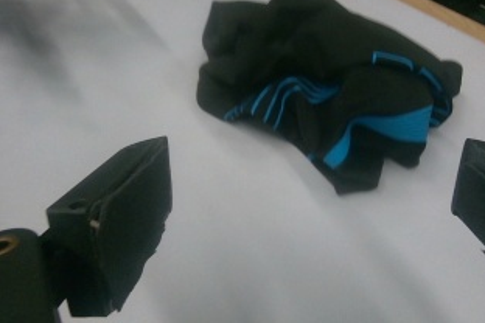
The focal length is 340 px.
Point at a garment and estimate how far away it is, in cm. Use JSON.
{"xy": [311, 70], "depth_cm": 24.8}
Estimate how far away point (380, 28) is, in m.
0.243
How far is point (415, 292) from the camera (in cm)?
19.1
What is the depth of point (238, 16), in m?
0.242
